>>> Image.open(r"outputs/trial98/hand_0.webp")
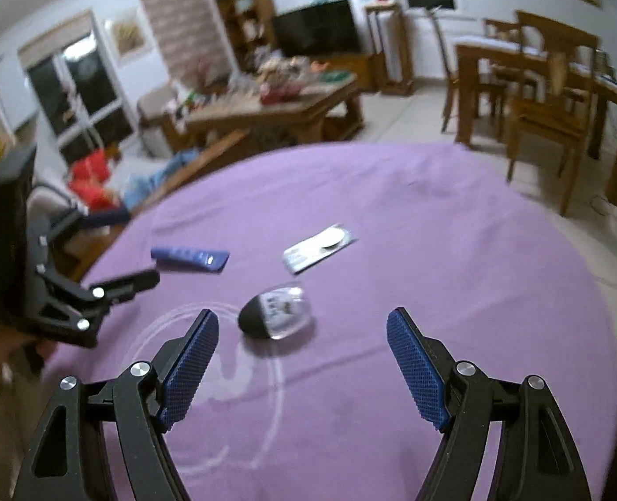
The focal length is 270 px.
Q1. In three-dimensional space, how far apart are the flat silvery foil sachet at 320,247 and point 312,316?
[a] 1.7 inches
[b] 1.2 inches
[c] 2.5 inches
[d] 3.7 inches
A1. c

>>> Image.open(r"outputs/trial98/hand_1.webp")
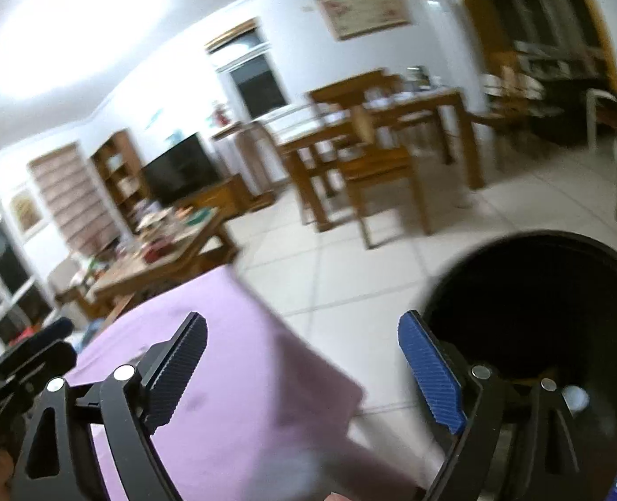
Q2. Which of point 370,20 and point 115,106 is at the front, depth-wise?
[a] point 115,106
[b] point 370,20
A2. b

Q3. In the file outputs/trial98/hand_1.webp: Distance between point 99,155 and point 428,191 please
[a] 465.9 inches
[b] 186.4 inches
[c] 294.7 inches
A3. b

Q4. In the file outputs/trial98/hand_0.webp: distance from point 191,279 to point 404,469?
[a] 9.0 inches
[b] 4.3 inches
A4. a

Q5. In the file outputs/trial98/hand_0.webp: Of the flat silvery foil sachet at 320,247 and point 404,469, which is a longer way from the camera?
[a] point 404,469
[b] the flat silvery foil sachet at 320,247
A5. b

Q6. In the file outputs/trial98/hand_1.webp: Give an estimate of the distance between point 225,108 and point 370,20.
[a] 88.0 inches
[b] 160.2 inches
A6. a

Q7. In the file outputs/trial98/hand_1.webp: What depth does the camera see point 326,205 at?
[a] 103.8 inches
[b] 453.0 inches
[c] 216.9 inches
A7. a

